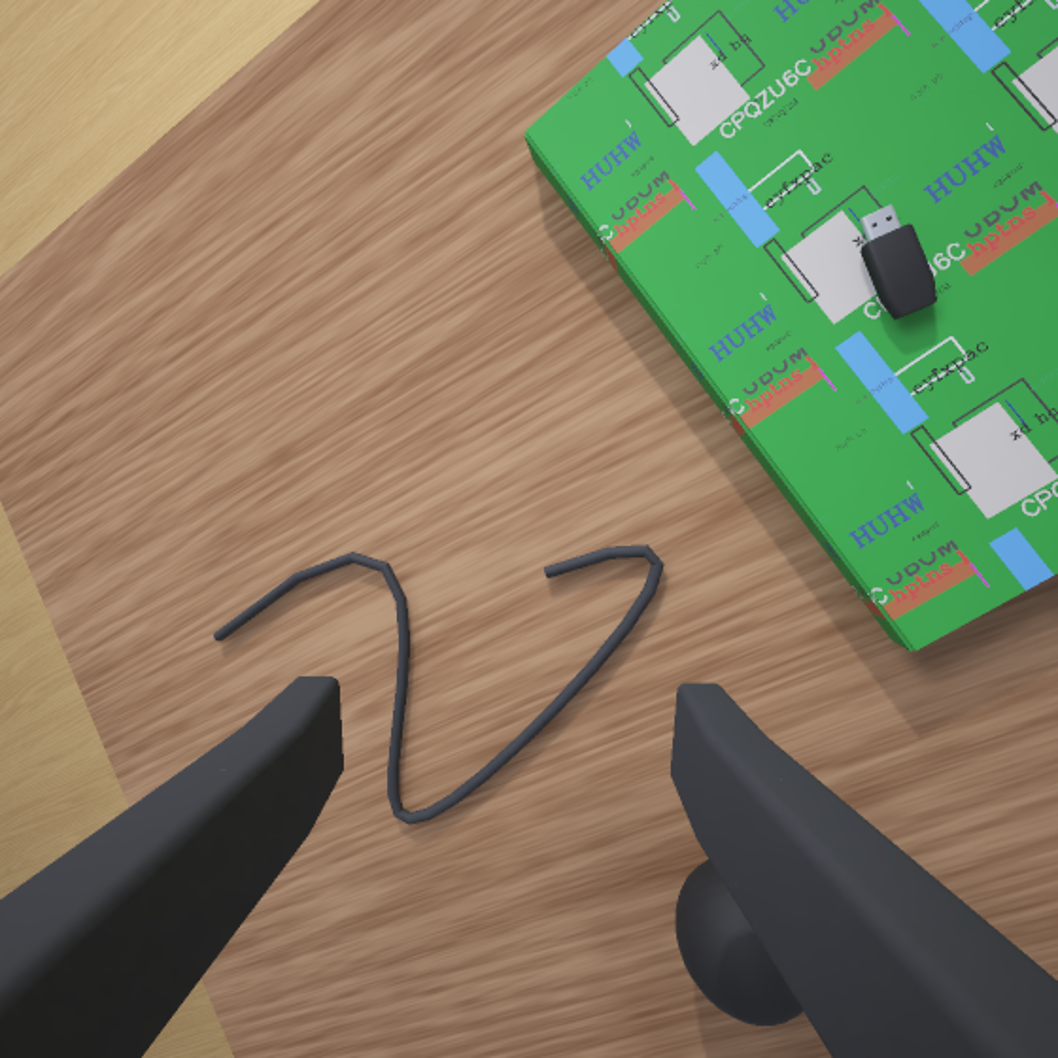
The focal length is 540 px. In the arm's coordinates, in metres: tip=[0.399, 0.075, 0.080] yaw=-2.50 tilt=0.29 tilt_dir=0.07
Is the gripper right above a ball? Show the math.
Ball: at (728, 953)
Where the gripper would land: (567, 641)
Error right in the image ~ 0.051 m
Error up in the image ~ -0.069 m
Image right, in the arm's axes = (cos(yaw), sin(yaw)) = (cos(-2.50), sin(-2.50)) = (-0.801, -0.598)
Image up, in the arm's axes = (-sin(yaw), cos(yaw)) = (0.598, -0.801)
Move = error right * image right + error up * image up = 0.051 * (-0.801, -0.598) + (-0.069) * (0.598, -0.801) = (-0.082, 0.025) m
New position = tip + move = (0.399, 0.075) + (-0.082, 0.025) = (0.317, 0.100) m
Length of the move = sqrt((-0.082)**2 + 0.025**2) = 0.086 m
Lined up (within 0.02 m)? 0.086 >= 0.02, so no
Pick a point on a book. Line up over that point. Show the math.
Book: at (783, 297)
Where the gripper would land: (567, 641)
Error right in the image ~ 0.061 m
Error up in the image ~ 0.109 m
Image right, in the arm's axes = (cos(yaw), sin(yaw)) = (cos(-2.50), sin(-2.50)) = (-0.801, -0.598)
Image up, in the arm's axes = (-sin(yaw), cos(yaw)) = (0.598, -0.801)
Move = error right * image right + error up * image up = 0.061 * (-0.801, -0.598) + 0.109 * (0.598, -0.801) = (0.016, -0.124) m
New position = tip + move = (0.399, 0.075) + (0.016, -0.124) = (0.415, -0.049) m
Length of the move = sqrt(0.016**2 + (-0.124)**2) = 0.125 m
Lined up already (within 0.02 m)? 0.125 >= 0.02, so no
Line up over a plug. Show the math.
Plug: at (896, 263)
Where the gripper would land: (567, 641)
Error right in the image ~ 0.087 m
Error up in the image ~ 0.113 m
Image right, in the arm's axes = (cos(yaw), sin(yaw)) = (cos(-2.50), sin(-2.50)) = (-0.801, -0.598)
Image up, in the arm's axes = (-sin(yaw), cos(yaw)) = (0.598, -0.801)
Move = error right * image right + error up * image up = 0.087 * (-0.801, -0.598) + 0.113 * (0.598, -0.801) = (-0.002, -0.143) m
New position = tip + move = (0.399, 0.075) + (-0.002, -0.143) = (0.397, -0.068) m
Length of the move = sqrt((-0.002)**2 + (-0.143)**2) = 0.143 m
Lined up already (within 0.02 m)? 0.143 >= 0.02, so no
